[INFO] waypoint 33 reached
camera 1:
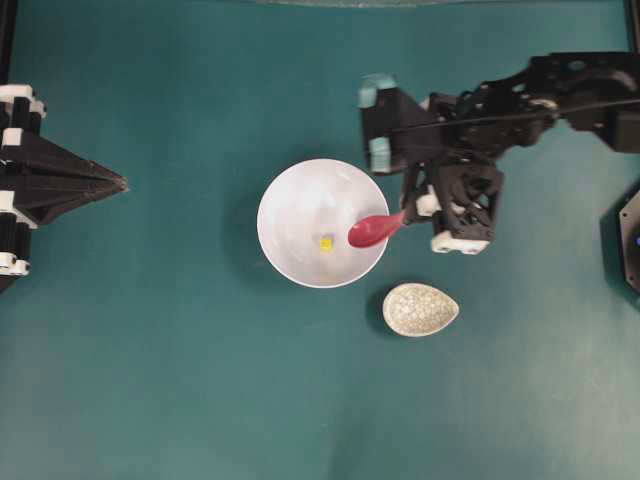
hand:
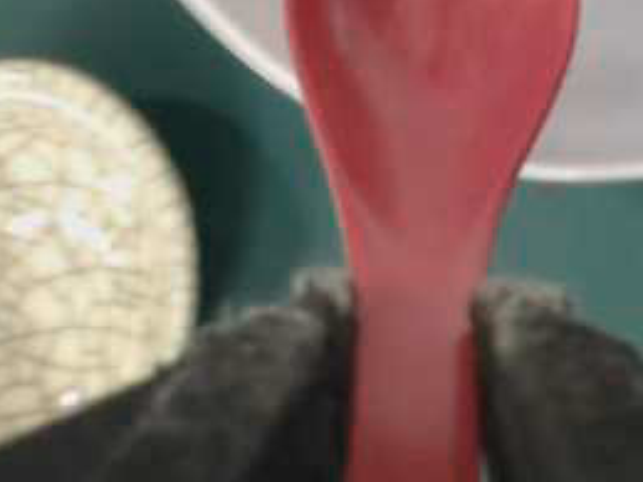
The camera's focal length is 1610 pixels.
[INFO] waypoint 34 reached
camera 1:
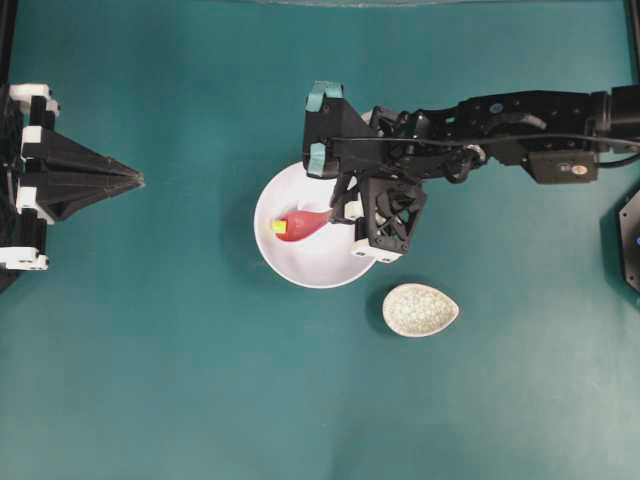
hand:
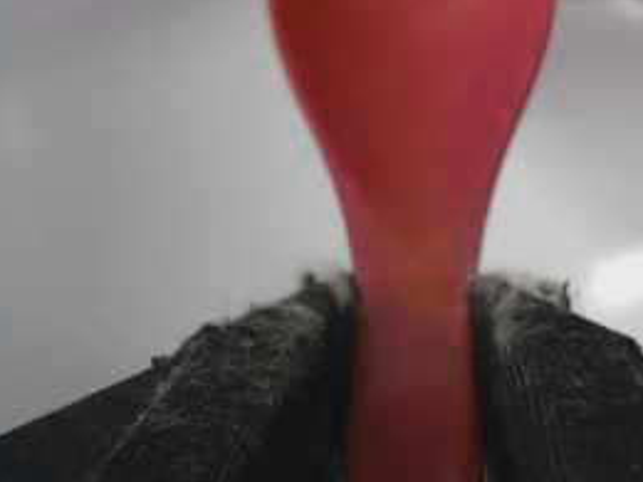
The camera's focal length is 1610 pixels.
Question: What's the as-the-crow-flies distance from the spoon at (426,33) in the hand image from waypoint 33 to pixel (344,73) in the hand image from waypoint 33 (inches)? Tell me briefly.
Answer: Roughly 0.4 in in a straight line.

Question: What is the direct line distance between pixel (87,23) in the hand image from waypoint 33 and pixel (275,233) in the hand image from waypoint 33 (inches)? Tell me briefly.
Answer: 2.1 in or so.

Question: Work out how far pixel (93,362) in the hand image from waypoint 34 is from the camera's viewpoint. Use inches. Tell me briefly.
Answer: 9.5 in.

